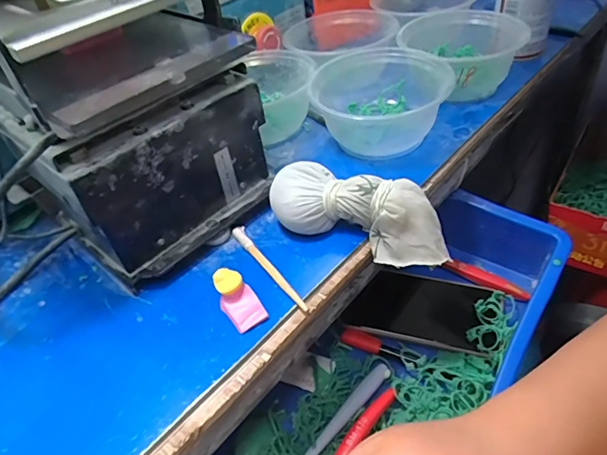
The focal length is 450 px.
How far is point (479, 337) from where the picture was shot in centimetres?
42.8

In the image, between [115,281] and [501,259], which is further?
[501,259]

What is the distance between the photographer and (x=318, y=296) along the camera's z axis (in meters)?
0.332

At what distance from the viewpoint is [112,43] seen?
0.335m

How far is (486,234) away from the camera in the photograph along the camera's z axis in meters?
0.482

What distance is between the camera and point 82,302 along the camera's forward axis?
0.354m

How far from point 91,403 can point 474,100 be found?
0.450 metres

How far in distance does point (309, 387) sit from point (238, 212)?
0.177 metres

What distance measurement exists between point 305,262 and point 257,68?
280 mm

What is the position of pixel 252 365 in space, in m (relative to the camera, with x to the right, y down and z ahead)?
(-0.033, 0.091, 0.300)

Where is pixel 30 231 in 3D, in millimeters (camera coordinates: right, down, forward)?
(-251, 4, 427)

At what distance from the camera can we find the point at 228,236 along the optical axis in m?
0.384

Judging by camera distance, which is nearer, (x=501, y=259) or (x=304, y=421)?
(x=304, y=421)

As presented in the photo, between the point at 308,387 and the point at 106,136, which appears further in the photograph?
the point at 308,387

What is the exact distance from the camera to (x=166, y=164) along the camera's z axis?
0.326 m

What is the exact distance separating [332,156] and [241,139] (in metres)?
0.109

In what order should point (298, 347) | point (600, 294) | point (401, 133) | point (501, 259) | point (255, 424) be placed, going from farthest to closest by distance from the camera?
point (600, 294)
point (501, 259)
point (401, 133)
point (255, 424)
point (298, 347)

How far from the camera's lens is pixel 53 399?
0.296 meters

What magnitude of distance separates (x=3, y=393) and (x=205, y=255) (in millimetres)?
161

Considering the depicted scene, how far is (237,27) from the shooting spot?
0.322 meters

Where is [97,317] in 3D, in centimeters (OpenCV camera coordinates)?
(-15.2, 6.7, 34.1)

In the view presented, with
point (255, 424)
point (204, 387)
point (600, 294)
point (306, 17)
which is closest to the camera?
point (204, 387)

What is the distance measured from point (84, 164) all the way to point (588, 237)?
624mm
